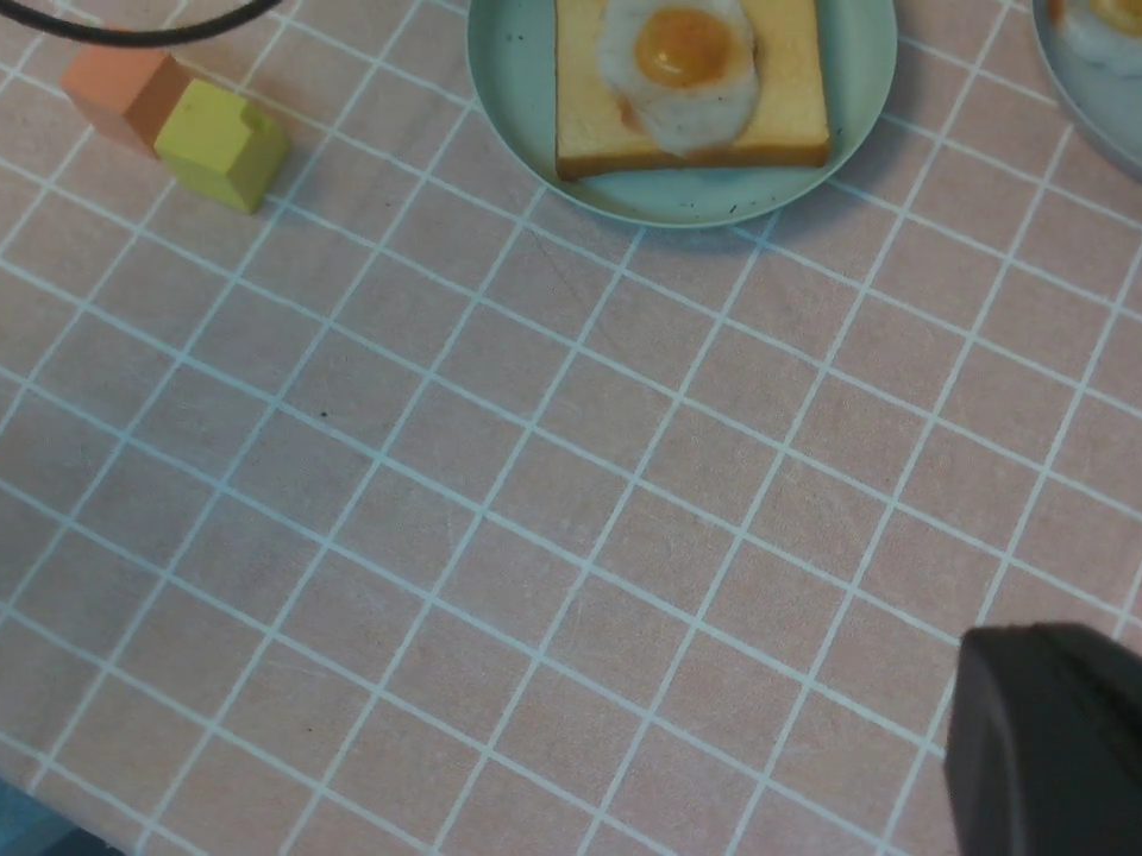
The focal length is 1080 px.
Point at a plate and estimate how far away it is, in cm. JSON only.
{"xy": [667, 197], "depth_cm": 46.7}
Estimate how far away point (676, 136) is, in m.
0.454
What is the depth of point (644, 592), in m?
0.423
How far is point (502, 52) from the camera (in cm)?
48.7
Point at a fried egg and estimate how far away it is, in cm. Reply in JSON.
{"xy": [673, 43], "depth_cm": 45.4}
